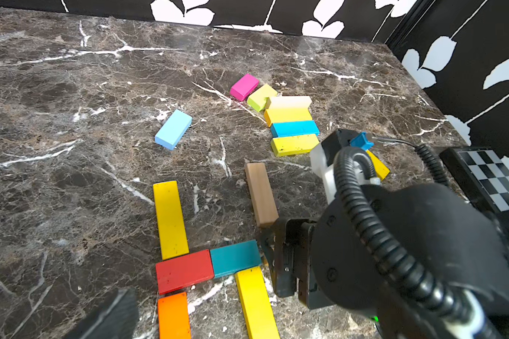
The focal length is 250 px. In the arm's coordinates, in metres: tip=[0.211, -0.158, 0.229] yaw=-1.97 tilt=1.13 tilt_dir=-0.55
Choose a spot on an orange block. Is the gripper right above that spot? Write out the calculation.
Orange block: pixel (174, 322)
Going straight down, the gripper lands at: (191, 333)
Offset right in the image: about -0.017 m
Offset up in the image: about 0.008 m
Image right, in the arm's axes = (cos(yaw), sin(yaw)) = (cos(-1.97), sin(-1.97)) = (-0.389, -0.921)
Image up, in the arm's axes = (-sin(yaw), cos(yaw)) = (0.921, -0.389)
Move = offset right * image right + offset up * image up = -0.017 * (-0.389, -0.921) + 0.008 * (0.921, -0.389) = (0.014, 0.013) m
New position = tip + move = (0.211, -0.158) + (0.014, 0.013) = (0.225, -0.145) m
Length of the move = sqrt(0.014^2 + 0.013^2) = 0.019 m
Lined up (within 0.02 m)? 0.019 < 0.02, so yes
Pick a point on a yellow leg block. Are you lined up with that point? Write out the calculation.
Yellow leg block: pixel (298, 145)
Going straight down, the gripper lands at: (191, 333)
Offset right in the image: about 0.144 m
Offset up in the image: about 0.256 m
Image right, in the arm's axes = (cos(yaw), sin(yaw)) = (cos(-1.97), sin(-1.97)) = (-0.389, -0.921)
Image up, in the arm's axes = (-sin(yaw), cos(yaw)) = (0.921, -0.389)
Move = offset right * image right + offset up * image up = 0.144 * (-0.389, -0.921) + 0.256 * (0.921, -0.389) = (0.180, -0.232) m
New position = tip + move = (0.211, -0.158) + (0.180, -0.232) = (0.391, -0.390) m
Length of the move = sqrt(0.180^2 + (-0.232)^2) = 0.294 m
Lined up (within 0.02 m)? 0.294 >= 0.02, so no
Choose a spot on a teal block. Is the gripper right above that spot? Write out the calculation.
Teal block: pixel (233, 259)
Going straight down, the gripper lands at: (191, 333)
Offset right in the image: about 0.040 m
Offset up in the image: about 0.070 m
Image right, in the arm's axes = (cos(yaw), sin(yaw)) = (cos(-1.97), sin(-1.97)) = (-0.389, -0.921)
Image up, in the arm's axes = (-sin(yaw), cos(yaw)) = (0.921, -0.389)
Move = offset right * image right + offset up * image up = 0.040 * (-0.389, -0.921) + 0.070 * (0.921, -0.389) = (0.049, -0.064) m
New position = tip + move = (0.211, -0.158) + (0.049, -0.064) = (0.260, -0.222) m
Length of the move = sqrt(0.049^2 + (-0.064)^2) = 0.081 m
Lined up (within 0.02 m)? 0.081 >= 0.02, so no
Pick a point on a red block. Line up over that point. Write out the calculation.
Red block: pixel (186, 269)
Going straight down, the gripper lands at: (191, 333)
Offset right in the image: about -0.013 m
Offset up in the image: about 0.055 m
Image right, in the arm's axes = (cos(yaw), sin(yaw)) = (cos(-1.97), sin(-1.97)) = (-0.389, -0.921)
Image up, in the arm's axes = (-sin(yaw), cos(yaw)) = (0.921, -0.389)
Move = offset right * image right + offset up * image up = -0.013 * (-0.389, -0.921) + 0.055 * (0.921, -0.389) = (0.056, -0.009) m
New position = tip + move = (0.211, -0.158) + (0.056, -0.009) = (0.267, -0.167) m
Length of the move = sqrt(0.056^2 + (-0.009)^2) = 0.057 m
Already lined up (within 0.02 m)? 0.057 >= 0.02, so no
